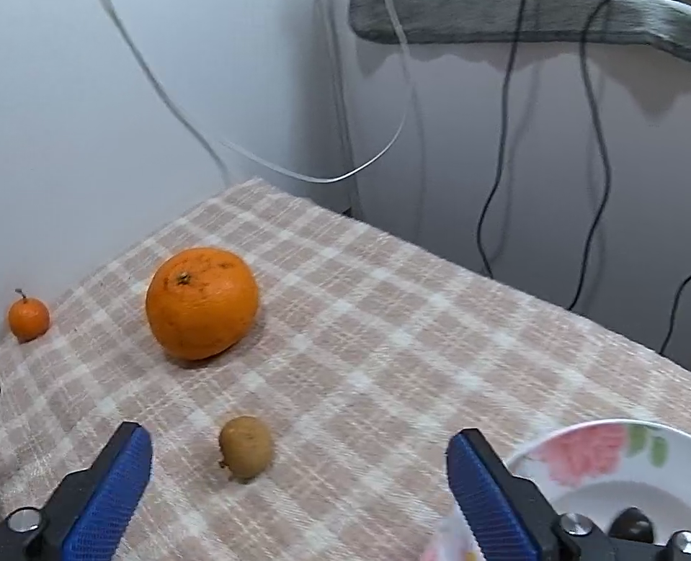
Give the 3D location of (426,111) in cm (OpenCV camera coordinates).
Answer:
(9.1, -18.4, 45.5)

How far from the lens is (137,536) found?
17.3cm

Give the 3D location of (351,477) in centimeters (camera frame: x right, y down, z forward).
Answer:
(0.4, 9.3, 19.8)

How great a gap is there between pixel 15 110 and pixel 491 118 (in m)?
0.425

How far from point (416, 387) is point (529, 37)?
31.2 centimetres

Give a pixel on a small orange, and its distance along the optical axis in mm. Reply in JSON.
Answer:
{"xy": [29, 318], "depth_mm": 287}

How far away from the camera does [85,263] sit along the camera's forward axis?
1.151ft

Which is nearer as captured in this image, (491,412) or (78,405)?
(491,412)

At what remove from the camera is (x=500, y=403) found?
0.219 m

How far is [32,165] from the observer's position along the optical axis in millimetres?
283

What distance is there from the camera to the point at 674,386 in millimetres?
207

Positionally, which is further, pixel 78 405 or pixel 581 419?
pixel 78 405

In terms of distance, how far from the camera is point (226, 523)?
0.181 meters

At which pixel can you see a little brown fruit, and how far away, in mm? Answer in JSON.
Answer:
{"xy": [246, 448], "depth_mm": 194}

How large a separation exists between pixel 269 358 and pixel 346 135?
14.77 inches

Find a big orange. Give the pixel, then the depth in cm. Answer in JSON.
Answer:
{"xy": [202, 302], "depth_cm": 23.9}

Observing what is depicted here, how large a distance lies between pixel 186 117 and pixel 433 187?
286 millimetres

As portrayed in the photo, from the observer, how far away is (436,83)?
0.426 m

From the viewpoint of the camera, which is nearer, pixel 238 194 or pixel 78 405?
pixel 78 405

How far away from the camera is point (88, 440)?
218 mm
